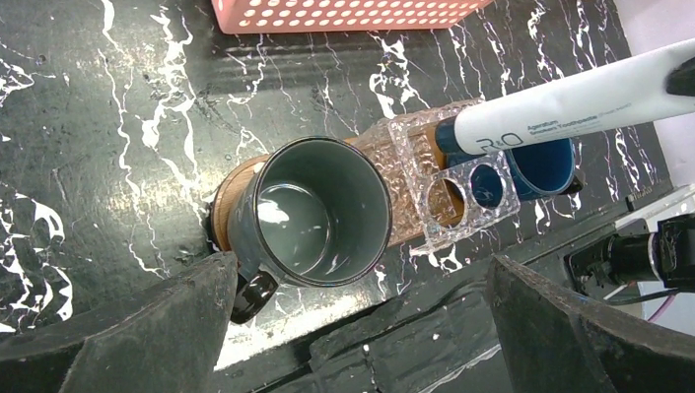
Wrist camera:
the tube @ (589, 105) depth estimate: 21 cm
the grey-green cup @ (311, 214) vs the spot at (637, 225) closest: the grey-green cup @ (311, 214)
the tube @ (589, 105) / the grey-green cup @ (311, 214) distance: 20 cm
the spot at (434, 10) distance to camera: 43 cm
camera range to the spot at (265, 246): 23 cm
